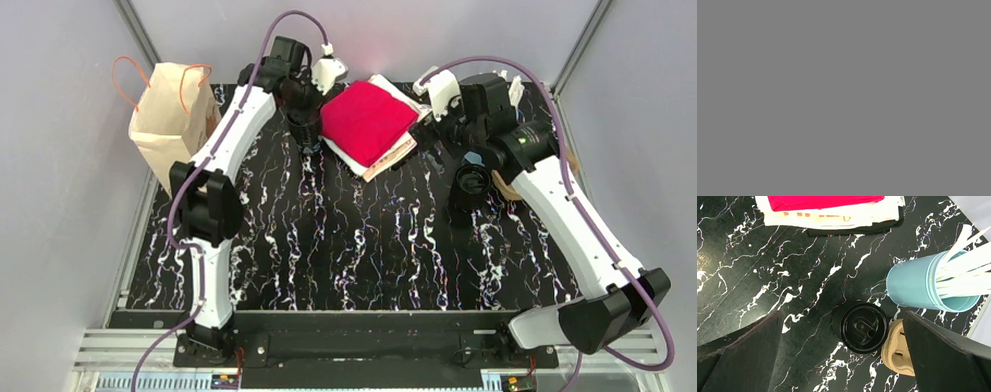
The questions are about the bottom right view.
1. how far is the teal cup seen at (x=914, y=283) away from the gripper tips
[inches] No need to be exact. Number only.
11
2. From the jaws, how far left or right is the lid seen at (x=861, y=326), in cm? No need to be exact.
right 3
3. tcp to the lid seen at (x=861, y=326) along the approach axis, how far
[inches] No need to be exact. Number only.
4
